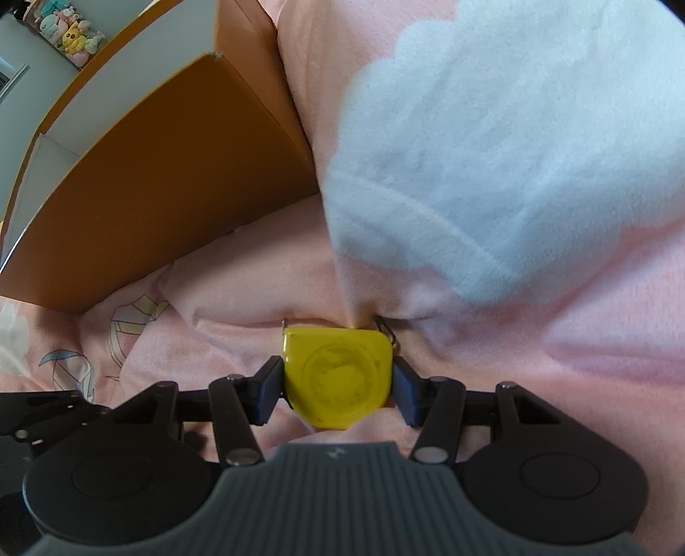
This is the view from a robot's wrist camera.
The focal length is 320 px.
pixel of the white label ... Can't see any white label
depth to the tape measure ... 13.0 cm
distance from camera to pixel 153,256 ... 21.3 cm
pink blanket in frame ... Yes
